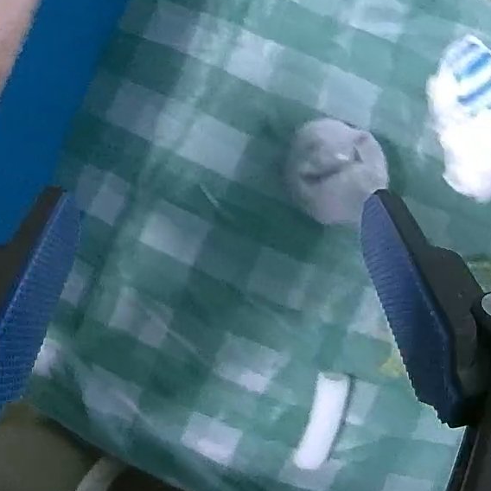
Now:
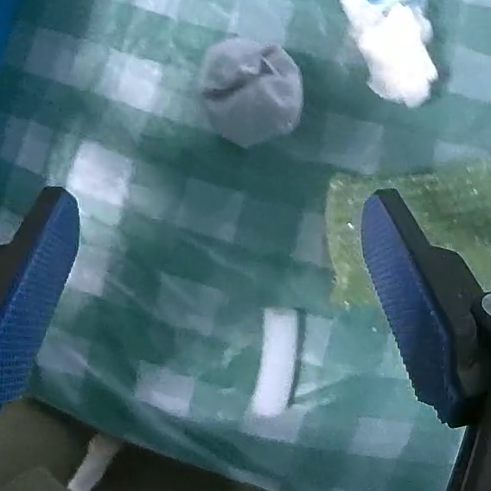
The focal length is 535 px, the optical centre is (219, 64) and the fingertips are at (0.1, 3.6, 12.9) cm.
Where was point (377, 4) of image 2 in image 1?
[466, 105]
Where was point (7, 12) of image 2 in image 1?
[91, 58]
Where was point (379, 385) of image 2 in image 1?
[411, 447]
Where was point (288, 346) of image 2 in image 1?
[335, 407]
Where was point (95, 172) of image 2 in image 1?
[169, 230]
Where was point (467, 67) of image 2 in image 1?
out of view
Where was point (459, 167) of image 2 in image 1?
out of view
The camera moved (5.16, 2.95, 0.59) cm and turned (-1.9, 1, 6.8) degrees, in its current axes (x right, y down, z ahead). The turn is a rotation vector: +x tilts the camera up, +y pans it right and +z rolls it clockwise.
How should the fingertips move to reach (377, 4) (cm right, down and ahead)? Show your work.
In image 1: (466, 105)
Lens distortion: too large to triangulate
Estimated depth ≈ 27.4 cm
Right of the camera ≈ 8.4 cm
Down from the camera ≈ -3.2 cm
From the fingertips = (right, down, depth) − fingertips = (8.4, -3.2, 27.4) − (0.1, 3.6, 12.9) = (8.3, -6.8, 14.5) cm
Would the fingertips close on that exact spot? no
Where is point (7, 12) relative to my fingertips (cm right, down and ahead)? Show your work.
In image 1: (91, 58)
Lens distortion: too large to triangulate
Estimated depth ≈ 32.9 cm
Right of the camera ≈ -13.8 cm
Down from the camera ≈ -3.4 cm
From the fingertips = (right, down, depth) − fingertips = (-13.8, -3.4, 32.9) − (0.1, 3.6, 12.9) = (-13.9, -7.0, 20.0) cm
Would the fingertips close on that exact spot? no
